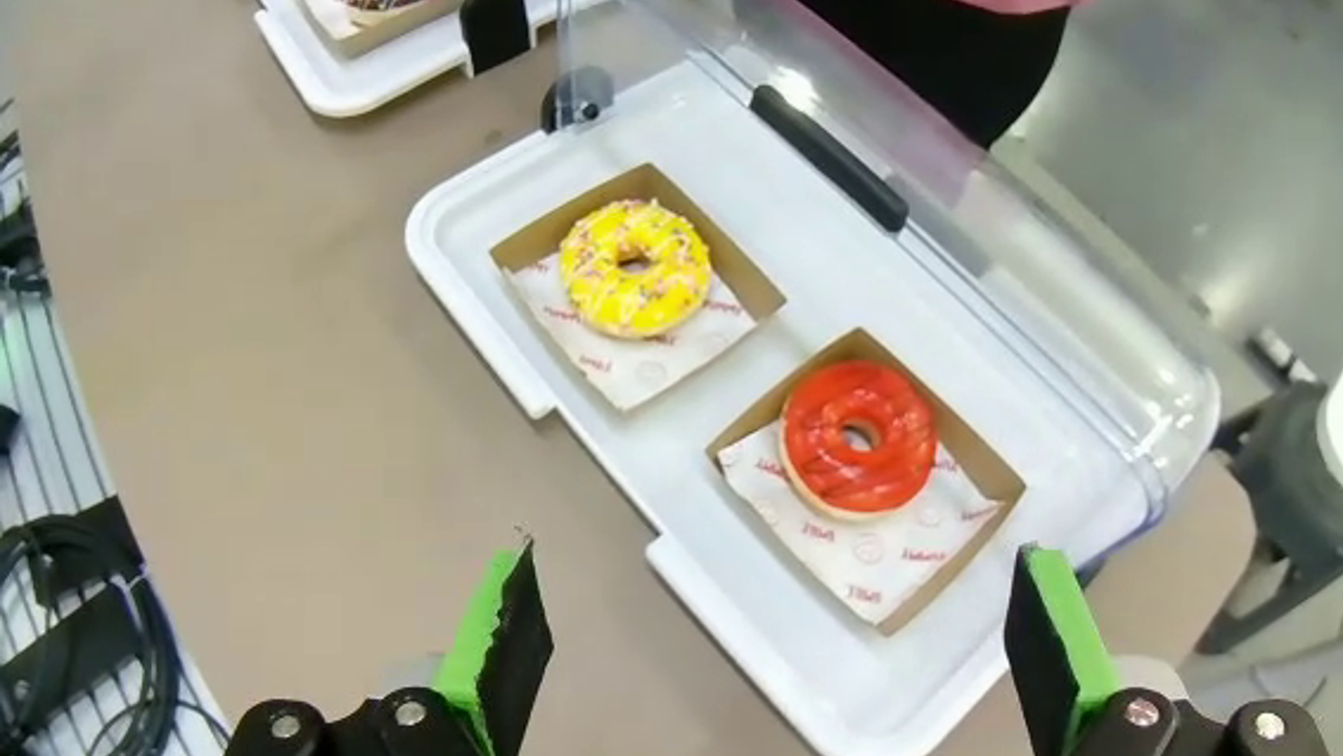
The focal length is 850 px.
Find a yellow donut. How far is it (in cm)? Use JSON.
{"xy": [624, 302], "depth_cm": 50.2}
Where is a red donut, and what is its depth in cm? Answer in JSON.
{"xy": [849, 479], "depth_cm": 46.8}
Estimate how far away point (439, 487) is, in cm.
46.6
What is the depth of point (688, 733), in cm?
41.6
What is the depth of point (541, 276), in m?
0.538
